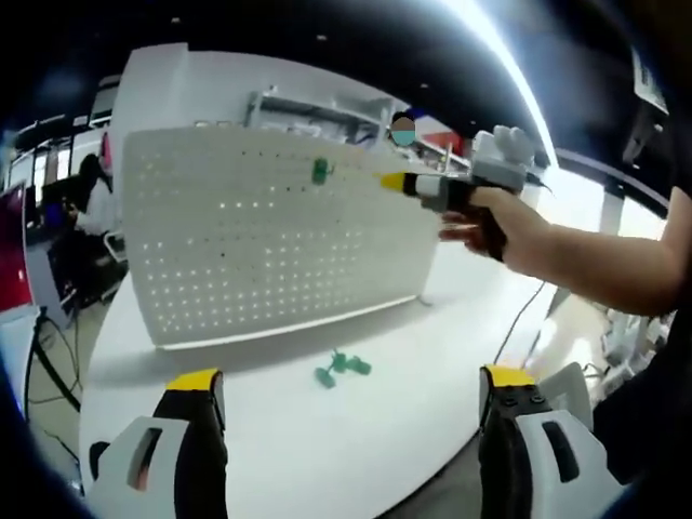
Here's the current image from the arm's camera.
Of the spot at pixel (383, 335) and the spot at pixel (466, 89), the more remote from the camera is the spot at pixel (466, 89).
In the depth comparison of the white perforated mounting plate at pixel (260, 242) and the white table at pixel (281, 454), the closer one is the white table.
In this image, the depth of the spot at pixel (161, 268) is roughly 26.7 cm.
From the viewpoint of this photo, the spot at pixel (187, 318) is 32.1 cm away.
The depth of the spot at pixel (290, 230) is 37.3 cm.
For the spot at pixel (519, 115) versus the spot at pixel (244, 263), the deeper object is the spot at pixel (519, 115).
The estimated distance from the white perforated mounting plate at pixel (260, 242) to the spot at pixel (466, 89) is 363.5 cm.
